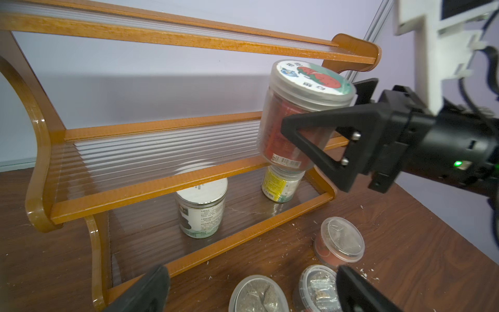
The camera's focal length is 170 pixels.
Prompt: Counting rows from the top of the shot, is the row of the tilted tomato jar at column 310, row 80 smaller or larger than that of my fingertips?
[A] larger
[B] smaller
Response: [B] smaller

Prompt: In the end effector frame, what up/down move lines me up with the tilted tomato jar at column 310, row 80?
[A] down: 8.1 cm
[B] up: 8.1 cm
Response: [B] up: 8.1 cm

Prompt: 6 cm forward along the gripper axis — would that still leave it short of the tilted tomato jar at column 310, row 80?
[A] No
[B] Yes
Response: [B] Yes

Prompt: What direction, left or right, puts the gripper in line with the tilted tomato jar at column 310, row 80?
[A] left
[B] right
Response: [B] right

